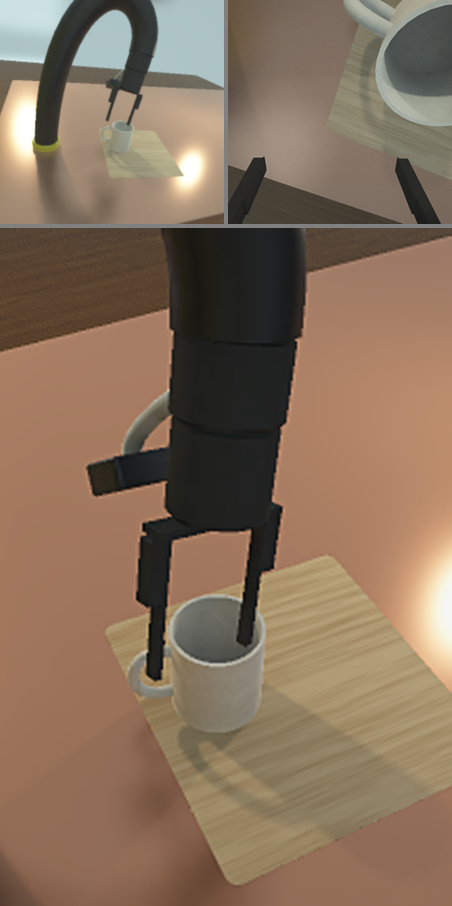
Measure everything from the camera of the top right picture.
* **hand-frame displacement to the mug:** 0.093 meters right, then 0.042 meters up, then 0.099 meters forward
